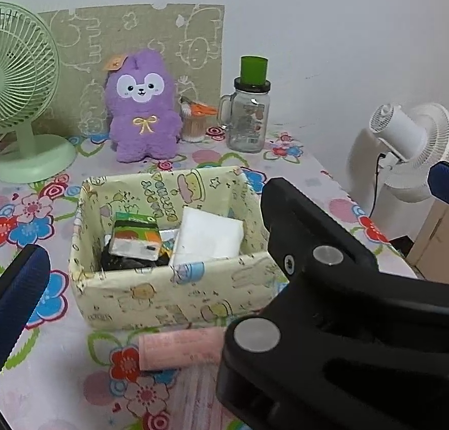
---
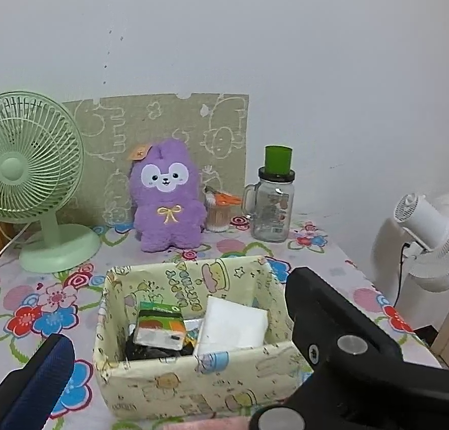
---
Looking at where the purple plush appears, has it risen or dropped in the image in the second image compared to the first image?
dropped
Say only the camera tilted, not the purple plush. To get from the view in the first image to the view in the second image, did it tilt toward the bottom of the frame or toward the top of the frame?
toward the top of the frame
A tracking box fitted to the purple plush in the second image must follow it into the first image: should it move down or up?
up
